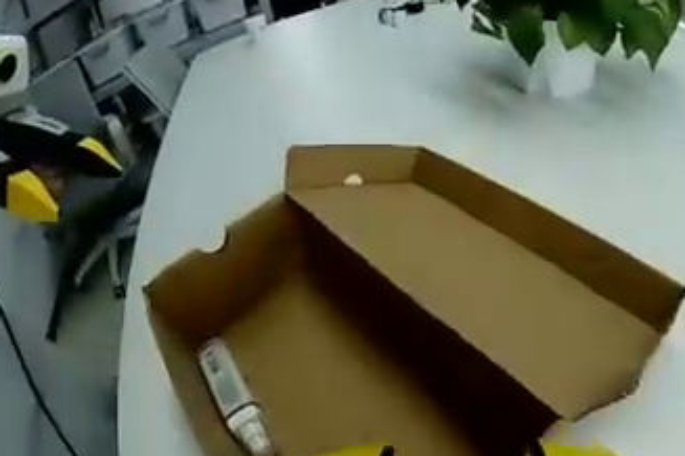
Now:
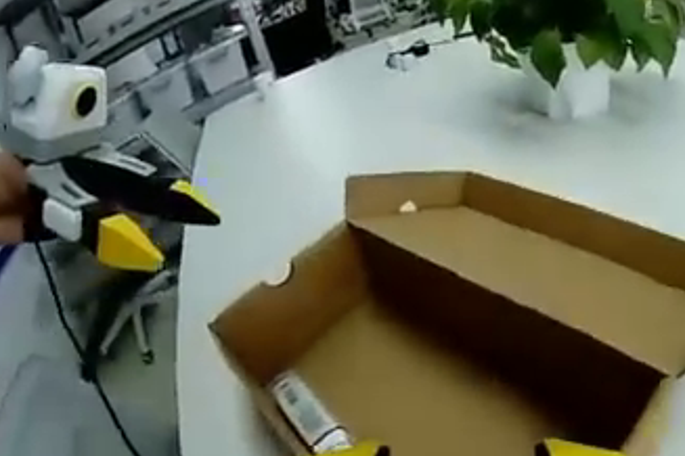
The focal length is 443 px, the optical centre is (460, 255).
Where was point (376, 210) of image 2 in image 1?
[317, 181]
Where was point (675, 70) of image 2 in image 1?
[664, 62]
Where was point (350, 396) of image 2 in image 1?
[269, 371]
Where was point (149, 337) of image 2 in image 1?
[123, 271]
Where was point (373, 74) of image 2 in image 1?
[364, 28]
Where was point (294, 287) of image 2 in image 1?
[227, 256]
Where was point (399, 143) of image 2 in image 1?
[370, 104]
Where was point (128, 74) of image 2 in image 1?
[126, 6]
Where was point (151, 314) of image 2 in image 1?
[128, 247]
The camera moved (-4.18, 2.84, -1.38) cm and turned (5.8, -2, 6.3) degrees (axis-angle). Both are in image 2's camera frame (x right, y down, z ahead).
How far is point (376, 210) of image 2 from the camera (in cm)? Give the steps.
In image 1: (317, 181)
Lens distortion: too large to triangulate
Estimated depth: about 40.0 cm
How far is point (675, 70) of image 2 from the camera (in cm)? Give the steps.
In image 1: (664, 62)
Lens distortion: too large to triangulate
Estimated depth: about 75.7 cm
